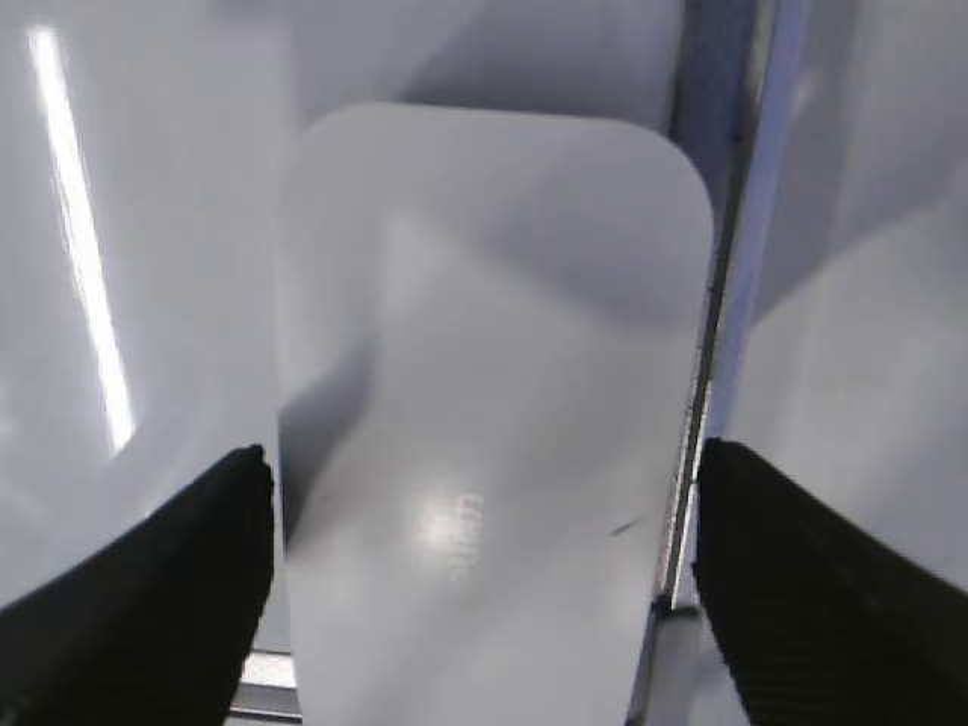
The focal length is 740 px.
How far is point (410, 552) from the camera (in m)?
0.12
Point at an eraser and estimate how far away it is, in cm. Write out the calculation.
Pixel: (484, 425)
Opposite edges: (283, 412), (681, 427)
Span in pixels = sqrt((681 - 283)^2 + (427 - 412)^2) = 398 px
Physical span ≈ 5.8 cm
Depth = focal length * physical span / span in pixels = 740 * 5.8 / 398 = 10.8 cm
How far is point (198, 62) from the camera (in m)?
0.12
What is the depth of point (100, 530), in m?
0.16
